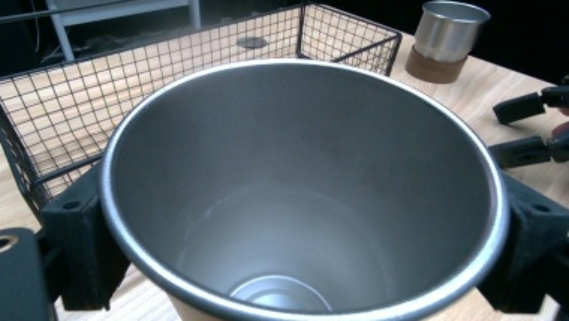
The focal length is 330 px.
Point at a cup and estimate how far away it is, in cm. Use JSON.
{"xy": [451, 35], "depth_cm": 38.7}
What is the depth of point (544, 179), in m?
0.29
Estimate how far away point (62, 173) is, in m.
0.17
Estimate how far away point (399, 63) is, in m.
0.47
